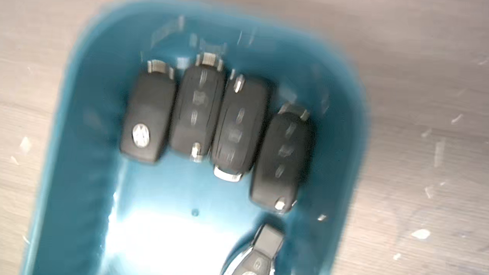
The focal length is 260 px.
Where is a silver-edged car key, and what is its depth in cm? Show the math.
Pixel: (240, 126)
Endpoints: (227, 180), (251, 77)
Apparent span = sqrt((251 - 227)^2 + (180 - 77)^2) = 106 px
Actual span ≈ 7.0 cm
Depth = focal length * actual span / apparent span = 260 * 7.0 / 106 = 17.2 cm
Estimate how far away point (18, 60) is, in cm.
22.3
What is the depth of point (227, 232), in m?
0.201
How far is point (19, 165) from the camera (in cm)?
22.7
